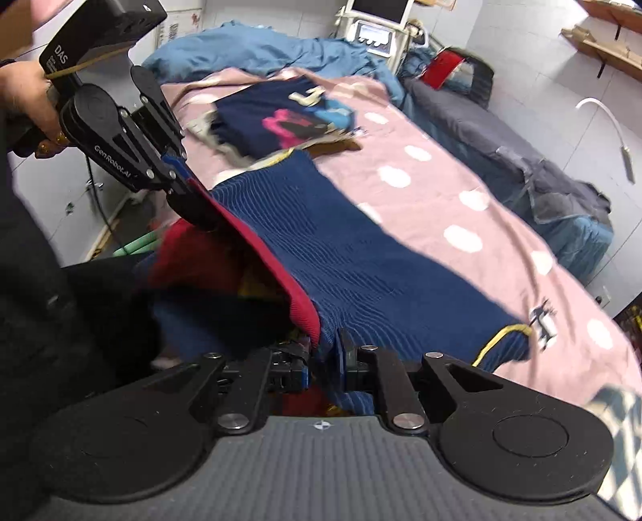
Seen from the camera, the surface at (364, 52) lies at a depth of 96cm.
Seen from the camera, the surface at (518, 105) lies at a depth of 150cm.
Seen from the camera, the surface at (400, 94) lies at a depth of 101cm.
Seen from the camera, the surface at (528, 140) lies at a depth of 145cm.
Seen from the camera, the surface at (266, 356) lies at a depth of 9cm.
Seen from the camera, the surface at (238, 53) lies at a depth of 69cm.
The distance from the camera to the surface at (431, 85) comes out to 162cm.
